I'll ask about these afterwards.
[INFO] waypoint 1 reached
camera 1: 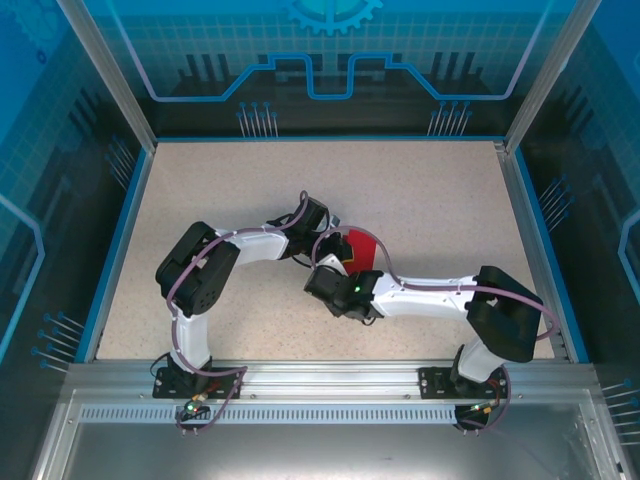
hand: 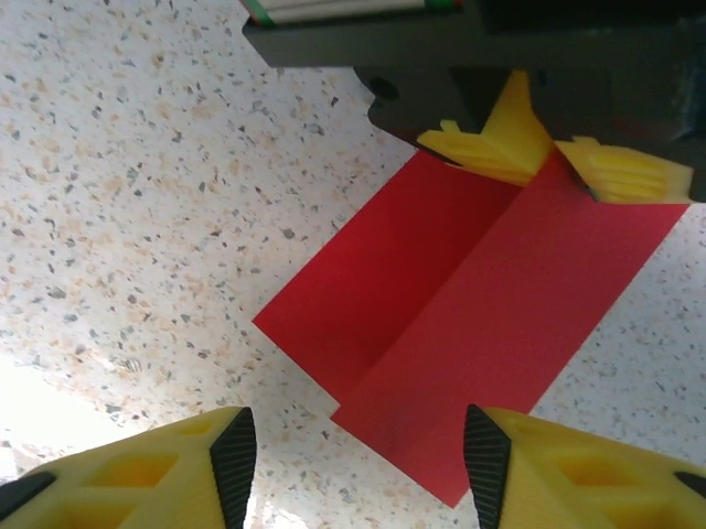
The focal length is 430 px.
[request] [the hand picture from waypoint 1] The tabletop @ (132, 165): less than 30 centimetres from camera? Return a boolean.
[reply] true
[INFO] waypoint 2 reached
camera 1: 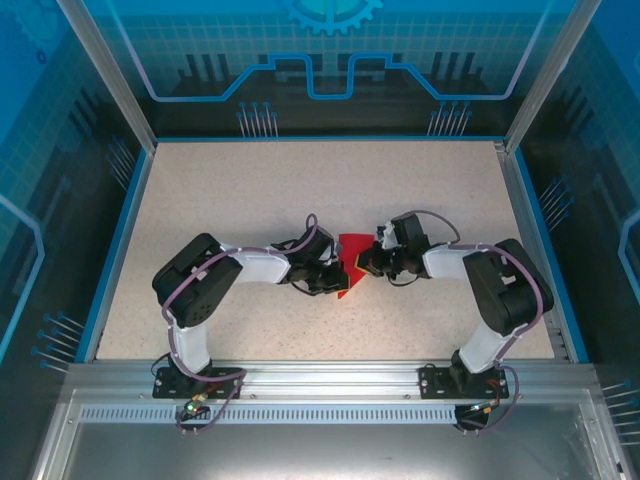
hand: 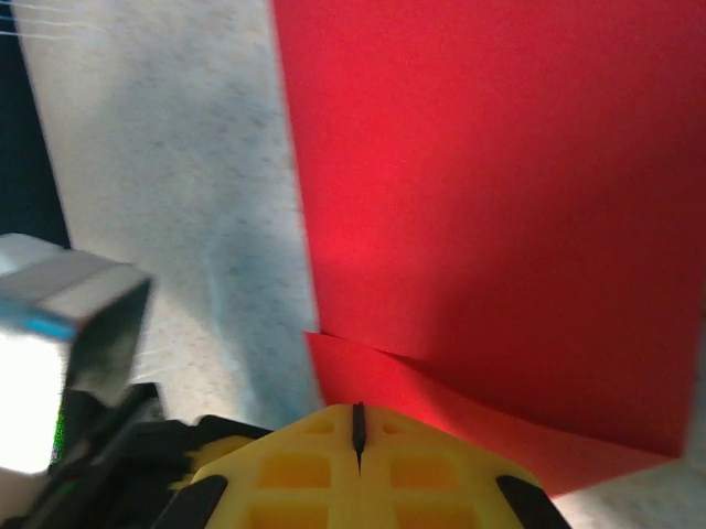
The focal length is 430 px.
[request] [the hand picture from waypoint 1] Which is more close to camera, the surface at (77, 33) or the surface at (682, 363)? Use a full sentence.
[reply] Out of the surface at (77, 33) and the surface at (682, 363), closest to the camera is the surface at (77, 33).
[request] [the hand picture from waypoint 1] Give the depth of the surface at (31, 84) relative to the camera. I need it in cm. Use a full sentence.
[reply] The surface at (31, 84) has a depth from the camera of 12.8 centimetres.
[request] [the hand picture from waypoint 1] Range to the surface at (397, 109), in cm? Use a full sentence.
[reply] In camera coordinates, the surface at (397, 109) has a depth of 8.2 centimetres.
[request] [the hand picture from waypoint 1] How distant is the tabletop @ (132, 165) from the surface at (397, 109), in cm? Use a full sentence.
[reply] A straight line from the surface at (397, 109) to the tabletop @ (132, 165) would be 9.2 centimetres long.
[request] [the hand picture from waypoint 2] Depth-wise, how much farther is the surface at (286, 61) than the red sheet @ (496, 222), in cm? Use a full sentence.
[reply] The surface at (286, 61) sits deeper in the scene than the red sheet @ (496, 222), by 4.0 centimetres.
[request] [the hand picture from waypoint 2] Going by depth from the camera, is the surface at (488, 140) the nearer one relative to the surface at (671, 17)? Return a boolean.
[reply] false
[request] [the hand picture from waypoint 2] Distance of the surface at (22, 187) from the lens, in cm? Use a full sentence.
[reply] The range from the camera to the surface at (22, 187) is 57.8 centimetres.
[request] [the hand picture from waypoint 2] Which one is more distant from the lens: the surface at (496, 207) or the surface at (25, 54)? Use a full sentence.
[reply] From the camera's viewpoint, the farther of the surface at (496, 207) and the surface at (25, 54) is the surface at (25, 54).
